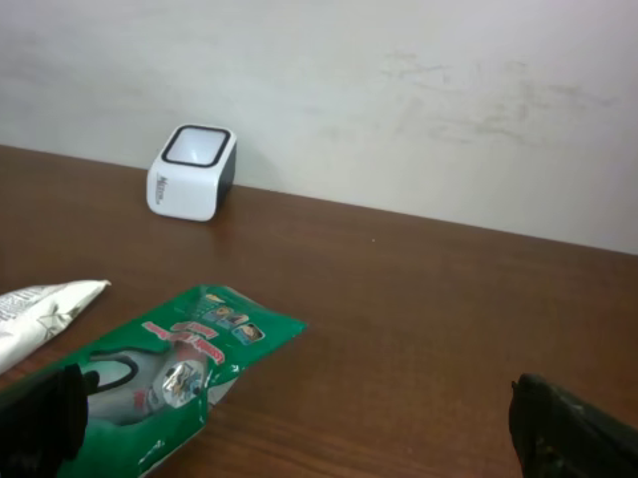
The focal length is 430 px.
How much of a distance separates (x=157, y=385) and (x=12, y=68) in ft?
2.07

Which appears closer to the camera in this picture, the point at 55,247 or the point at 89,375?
the point at 89,375

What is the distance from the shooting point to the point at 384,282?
0.47 metres

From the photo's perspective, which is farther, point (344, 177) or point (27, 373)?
point (344, 177)

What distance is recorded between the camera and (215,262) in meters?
0.46

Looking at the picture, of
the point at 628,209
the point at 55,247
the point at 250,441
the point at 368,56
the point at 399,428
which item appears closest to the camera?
the point at 250,441

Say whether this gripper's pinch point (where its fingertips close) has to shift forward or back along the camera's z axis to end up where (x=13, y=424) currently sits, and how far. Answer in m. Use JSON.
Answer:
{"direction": "back", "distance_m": 0.023}

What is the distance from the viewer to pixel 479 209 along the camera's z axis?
615mm

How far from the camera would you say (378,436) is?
0.977 feet

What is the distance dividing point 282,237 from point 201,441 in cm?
29.4

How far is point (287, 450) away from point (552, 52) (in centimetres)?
50.9

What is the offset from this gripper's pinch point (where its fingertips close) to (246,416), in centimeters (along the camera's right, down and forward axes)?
(-4.3, 8.8, 20.1)

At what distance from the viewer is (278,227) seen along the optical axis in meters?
0.55

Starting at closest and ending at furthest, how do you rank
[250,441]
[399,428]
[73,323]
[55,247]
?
1. [250,441]
2. [399,428]
3. [73,323]
4. [55,247]

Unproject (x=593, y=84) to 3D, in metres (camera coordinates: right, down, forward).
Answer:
(0.316, -0.179, 0.519)

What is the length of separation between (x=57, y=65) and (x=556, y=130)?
70.1cm

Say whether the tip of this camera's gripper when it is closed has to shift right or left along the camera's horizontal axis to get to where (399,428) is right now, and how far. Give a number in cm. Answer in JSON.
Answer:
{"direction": "right", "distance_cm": 6.3}

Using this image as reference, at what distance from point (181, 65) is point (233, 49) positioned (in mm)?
82

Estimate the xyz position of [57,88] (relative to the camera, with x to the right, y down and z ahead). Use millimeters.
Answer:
(-404, -234, 635)

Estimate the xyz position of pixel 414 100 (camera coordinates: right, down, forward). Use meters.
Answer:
(0.120, -0.177, 0.559)

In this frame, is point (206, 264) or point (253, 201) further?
point (253, 201)

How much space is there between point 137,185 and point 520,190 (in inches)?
21.00

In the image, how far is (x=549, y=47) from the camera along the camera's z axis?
0.51 m

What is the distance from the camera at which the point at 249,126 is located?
614 millimetres

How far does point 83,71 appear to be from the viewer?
0.62 metres

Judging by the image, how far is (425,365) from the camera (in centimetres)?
36.7

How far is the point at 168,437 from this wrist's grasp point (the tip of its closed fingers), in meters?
0.19
